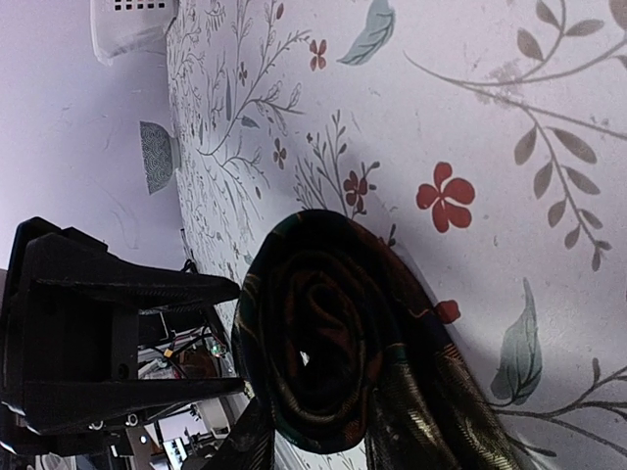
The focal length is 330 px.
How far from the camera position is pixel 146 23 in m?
0.317

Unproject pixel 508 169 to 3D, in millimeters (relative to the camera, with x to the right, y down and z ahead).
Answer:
(38, -12, 57)

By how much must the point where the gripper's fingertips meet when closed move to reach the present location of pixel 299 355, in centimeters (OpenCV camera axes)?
(-0.6, -1.4, 0.7)

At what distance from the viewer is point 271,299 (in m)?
0.103

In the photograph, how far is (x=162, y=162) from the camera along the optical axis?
1.439ft

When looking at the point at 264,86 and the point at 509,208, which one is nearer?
the point at 509,208

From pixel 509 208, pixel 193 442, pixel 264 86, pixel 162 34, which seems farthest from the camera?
pixel 193 442

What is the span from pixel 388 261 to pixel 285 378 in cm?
4.6

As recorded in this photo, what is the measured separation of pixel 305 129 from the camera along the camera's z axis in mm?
124

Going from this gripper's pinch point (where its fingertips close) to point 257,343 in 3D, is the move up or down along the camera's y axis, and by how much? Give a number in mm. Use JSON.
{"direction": "up", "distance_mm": 20}

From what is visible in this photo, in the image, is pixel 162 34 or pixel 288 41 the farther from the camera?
pixel 162 34

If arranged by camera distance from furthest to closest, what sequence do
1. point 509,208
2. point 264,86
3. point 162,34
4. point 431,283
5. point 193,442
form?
point 193,442 > point 162,34 > point 264,86 > point 431,283 > point 509,208

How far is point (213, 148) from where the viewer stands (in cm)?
26.6

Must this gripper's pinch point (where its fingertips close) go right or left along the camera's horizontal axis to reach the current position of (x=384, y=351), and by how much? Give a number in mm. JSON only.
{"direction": "right", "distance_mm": 18}

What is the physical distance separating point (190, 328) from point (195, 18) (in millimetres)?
442

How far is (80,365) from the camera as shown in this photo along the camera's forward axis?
11.4cm

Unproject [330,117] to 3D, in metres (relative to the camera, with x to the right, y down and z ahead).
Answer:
(0.005, -0.038, 0.107)

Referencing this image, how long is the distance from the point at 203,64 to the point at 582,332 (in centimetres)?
29.9

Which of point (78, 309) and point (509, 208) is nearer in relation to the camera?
point (509, 208)

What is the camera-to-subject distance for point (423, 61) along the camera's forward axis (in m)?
0.068

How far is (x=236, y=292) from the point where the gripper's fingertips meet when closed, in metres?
0.048

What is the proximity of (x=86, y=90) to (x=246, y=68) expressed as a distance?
52.1 centimetres

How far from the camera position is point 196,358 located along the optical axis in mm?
791

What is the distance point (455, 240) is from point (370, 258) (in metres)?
0.028

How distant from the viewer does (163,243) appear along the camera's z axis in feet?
2.217

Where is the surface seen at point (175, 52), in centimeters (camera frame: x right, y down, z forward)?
(-19.1, -24.7, 38.6)

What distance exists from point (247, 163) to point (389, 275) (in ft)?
0.426
